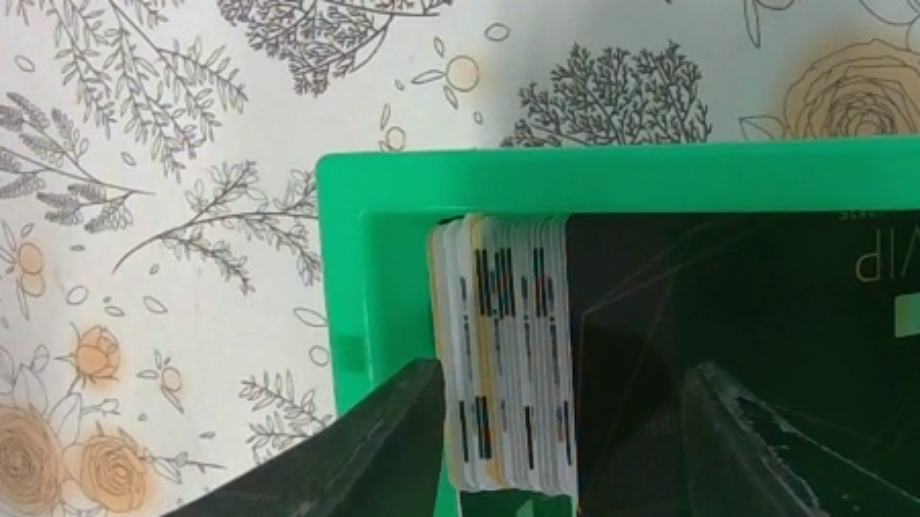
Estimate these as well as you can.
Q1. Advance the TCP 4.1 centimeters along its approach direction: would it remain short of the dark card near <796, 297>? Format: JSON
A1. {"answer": false}

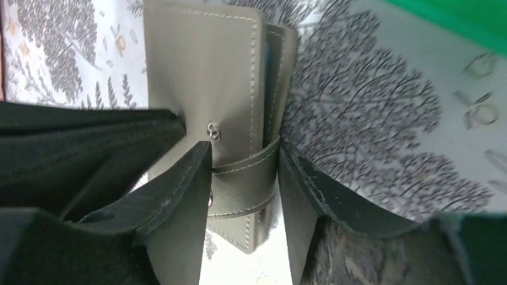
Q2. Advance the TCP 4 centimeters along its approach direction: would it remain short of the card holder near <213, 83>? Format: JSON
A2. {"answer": false}

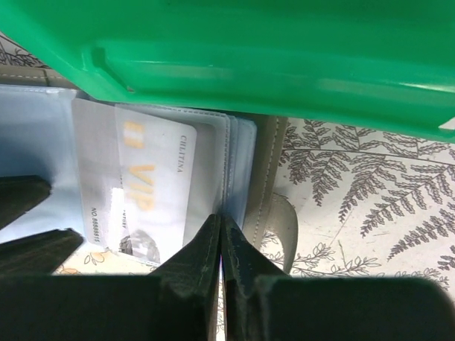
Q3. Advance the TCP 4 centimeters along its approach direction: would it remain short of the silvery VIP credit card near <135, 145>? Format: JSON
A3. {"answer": false}

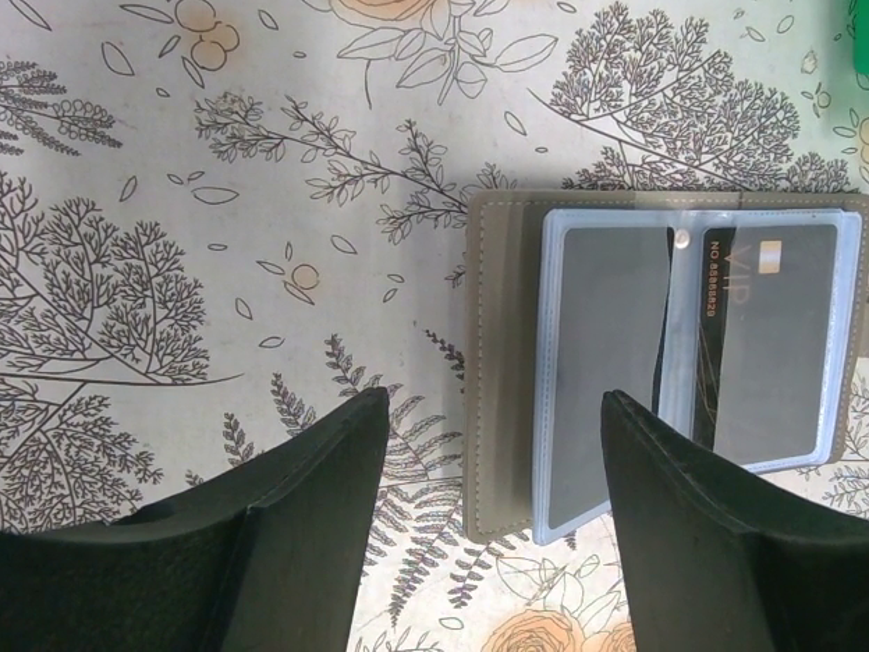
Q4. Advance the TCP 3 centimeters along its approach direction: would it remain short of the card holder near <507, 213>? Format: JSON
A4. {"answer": true}

